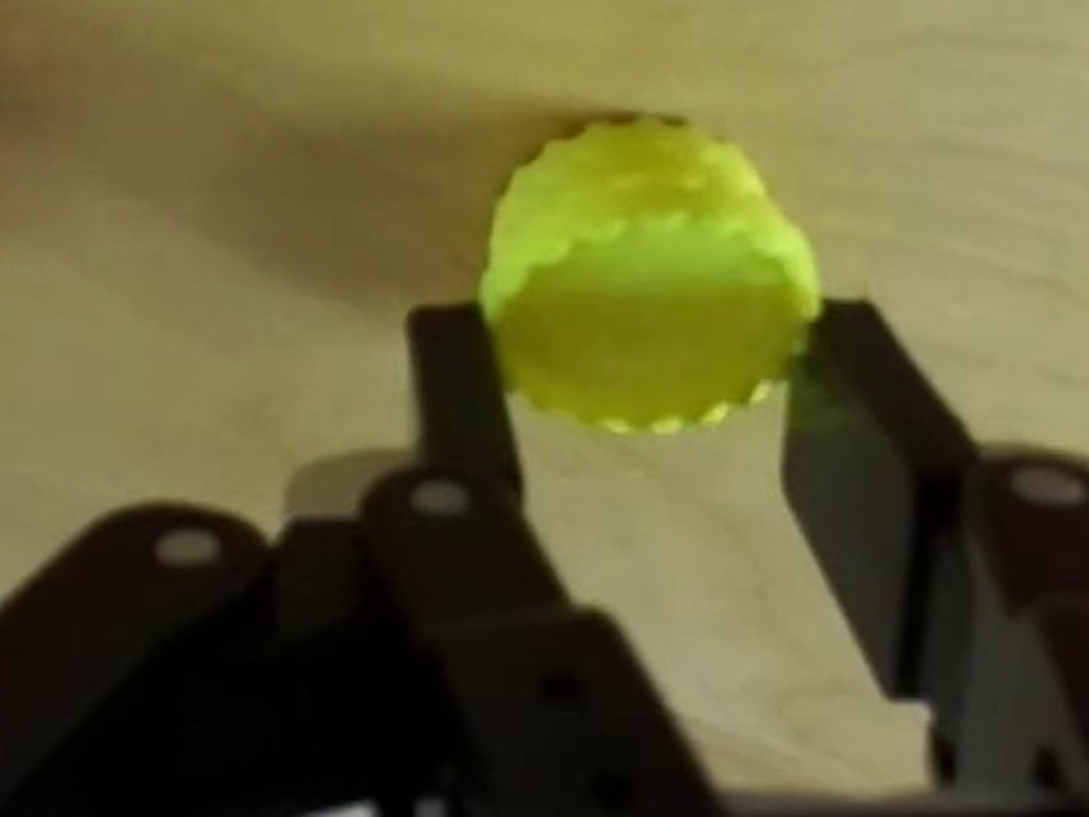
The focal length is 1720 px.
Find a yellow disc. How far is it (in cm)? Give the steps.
Position in the image: (649, 293)
Edge pixels: (485, 275), (816, 275)
Apparent span = 816 − 485 = 331 px
Physical span ≈ 3.0 cm
Distance = focal length × physical span ÷ apparent span = 1720 × 3.0 ÷ 331 = 15.6 cm
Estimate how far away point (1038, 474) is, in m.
0.129
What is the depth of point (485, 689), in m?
0.097
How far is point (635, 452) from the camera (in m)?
0.227
